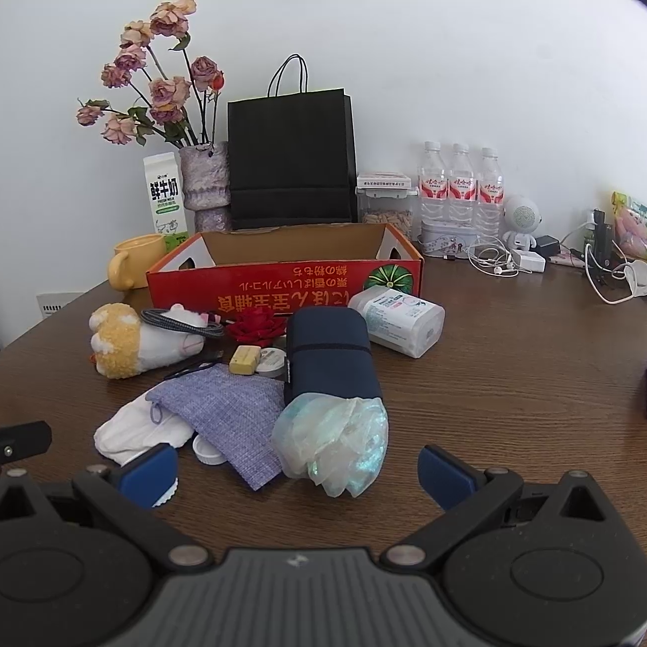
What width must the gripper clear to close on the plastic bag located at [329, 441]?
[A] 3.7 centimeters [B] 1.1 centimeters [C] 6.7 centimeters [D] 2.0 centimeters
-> [C] 6.7 centimeters
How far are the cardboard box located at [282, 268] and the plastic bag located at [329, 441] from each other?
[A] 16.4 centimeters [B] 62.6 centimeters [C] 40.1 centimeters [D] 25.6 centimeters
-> [D] 25.6 centimeters
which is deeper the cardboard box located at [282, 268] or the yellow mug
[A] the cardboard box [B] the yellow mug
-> [B] the yellow mug
